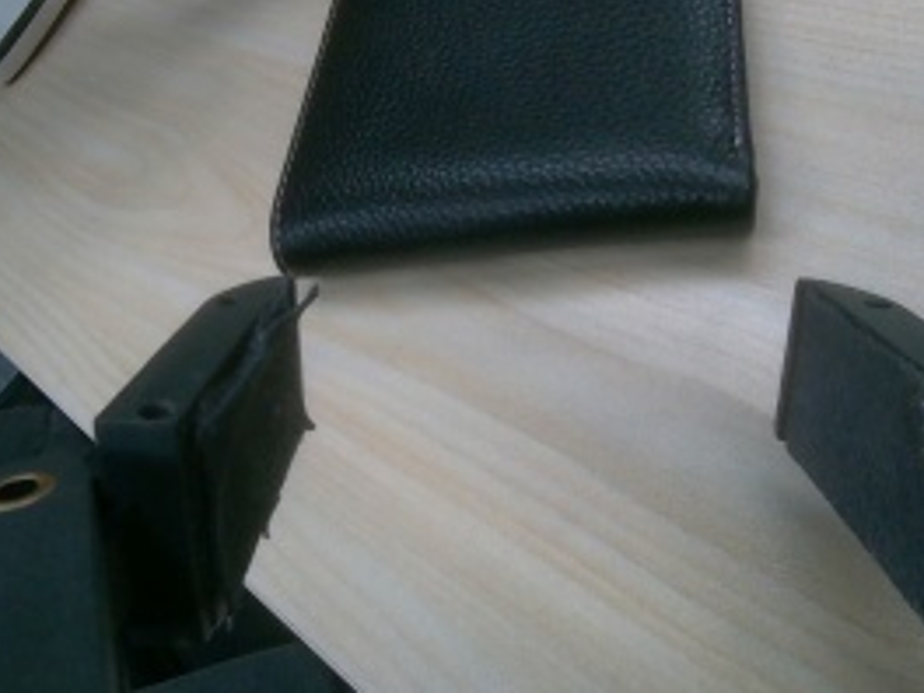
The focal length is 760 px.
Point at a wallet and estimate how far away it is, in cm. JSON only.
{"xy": [526, 99], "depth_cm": 15.3}
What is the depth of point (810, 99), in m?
0.148
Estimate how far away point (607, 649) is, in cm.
12.1
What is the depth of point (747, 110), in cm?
13.9
